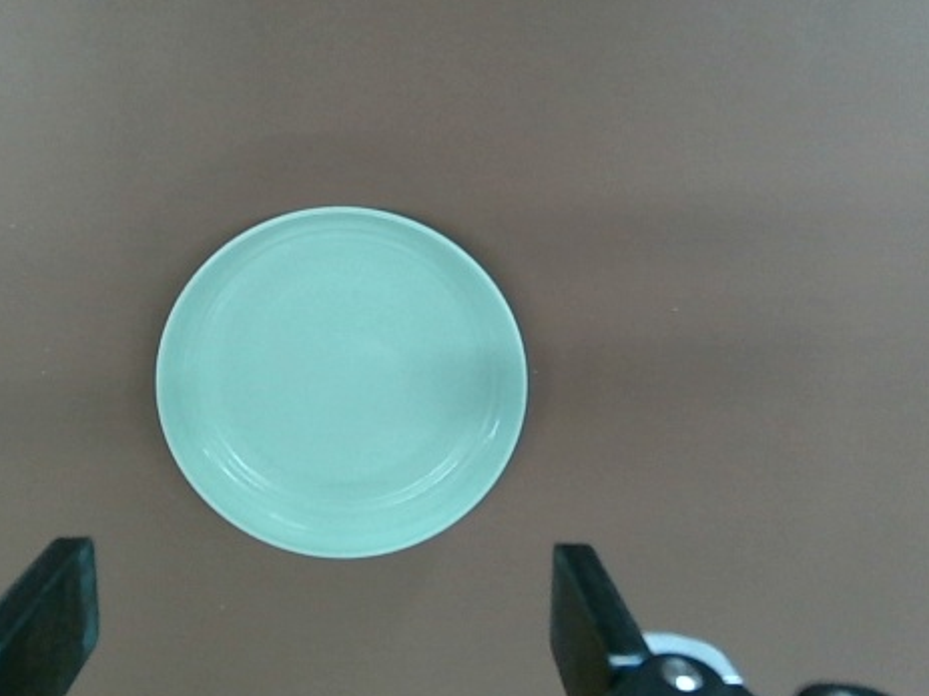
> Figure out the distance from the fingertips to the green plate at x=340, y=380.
Approximately 27.5 centimeters.
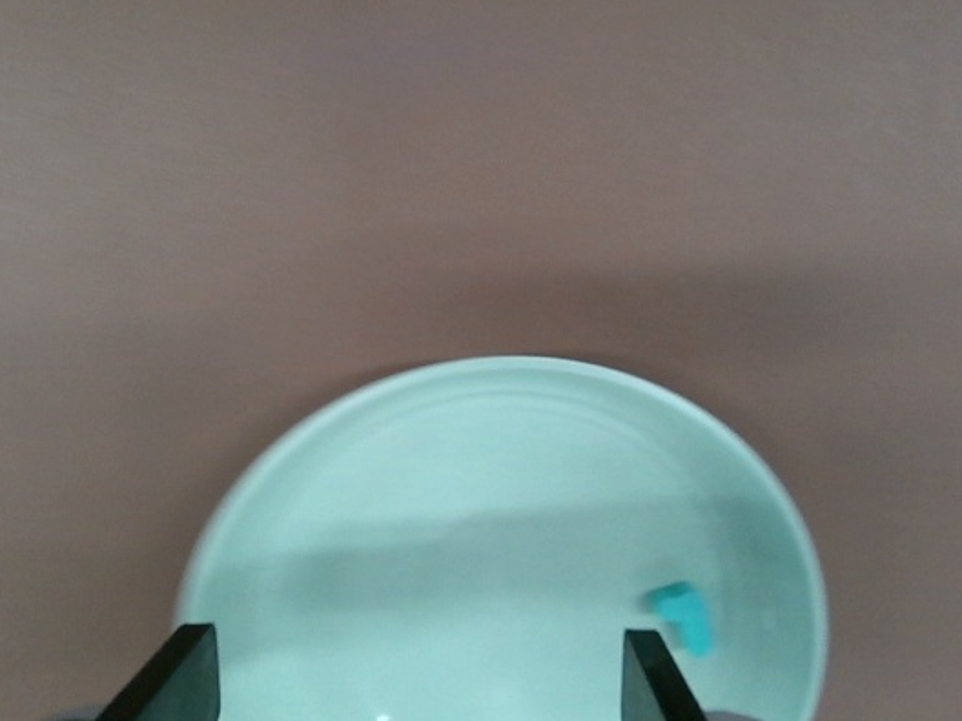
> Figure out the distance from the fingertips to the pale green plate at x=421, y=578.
Approximately 6.9 centimeters.
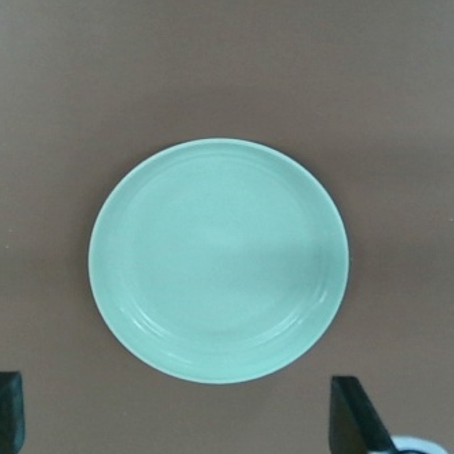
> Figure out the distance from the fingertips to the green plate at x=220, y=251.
Approximately 26.2 centimeters.
